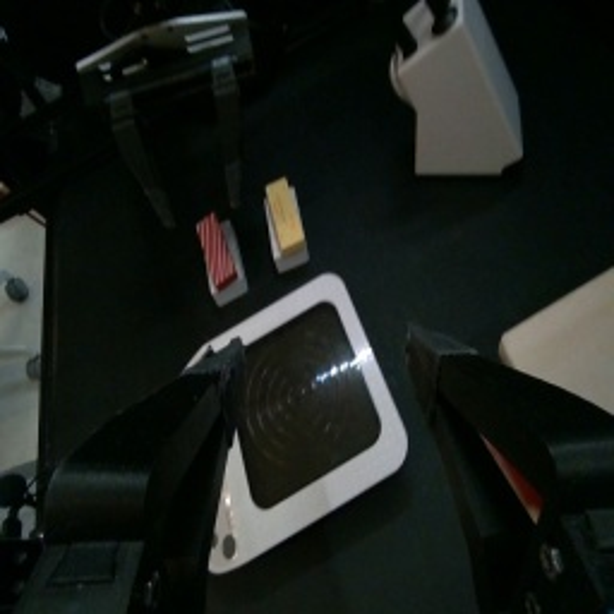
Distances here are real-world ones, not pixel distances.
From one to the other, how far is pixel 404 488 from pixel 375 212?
22.9cm

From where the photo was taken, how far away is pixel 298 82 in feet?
1.832

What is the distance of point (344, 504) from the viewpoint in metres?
0.311

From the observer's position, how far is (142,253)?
50.4 cm

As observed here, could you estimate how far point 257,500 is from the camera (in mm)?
321

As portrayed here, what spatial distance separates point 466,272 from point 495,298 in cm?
3.4

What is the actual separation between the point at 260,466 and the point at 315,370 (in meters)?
0.082

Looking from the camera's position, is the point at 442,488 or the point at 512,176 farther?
the point at 512,176

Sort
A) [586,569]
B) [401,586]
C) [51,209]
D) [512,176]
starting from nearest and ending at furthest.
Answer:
[586,569] < [401,586] < [512,176] < [51,209]

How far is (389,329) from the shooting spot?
366 mm

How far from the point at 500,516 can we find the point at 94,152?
2.228ft

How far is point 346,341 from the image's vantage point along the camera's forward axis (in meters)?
0.361

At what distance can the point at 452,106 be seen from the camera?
38.0cm

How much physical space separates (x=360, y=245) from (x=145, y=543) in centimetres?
36.7

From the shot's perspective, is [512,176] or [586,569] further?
[512,176]

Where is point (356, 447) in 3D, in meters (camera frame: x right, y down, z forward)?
(0.042, 0.089, 0.320)

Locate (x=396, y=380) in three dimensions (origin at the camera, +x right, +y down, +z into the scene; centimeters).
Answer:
(8.3, 5.0, 34.6)

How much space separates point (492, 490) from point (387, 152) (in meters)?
0.405

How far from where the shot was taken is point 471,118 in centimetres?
38.2

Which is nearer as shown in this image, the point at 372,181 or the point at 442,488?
the point at 442,488

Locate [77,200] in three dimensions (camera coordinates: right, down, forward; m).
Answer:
(-0.364, -0.129, 0.595)

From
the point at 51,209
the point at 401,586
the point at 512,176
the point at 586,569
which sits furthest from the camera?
the point at 51,209

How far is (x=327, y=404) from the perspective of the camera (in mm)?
341
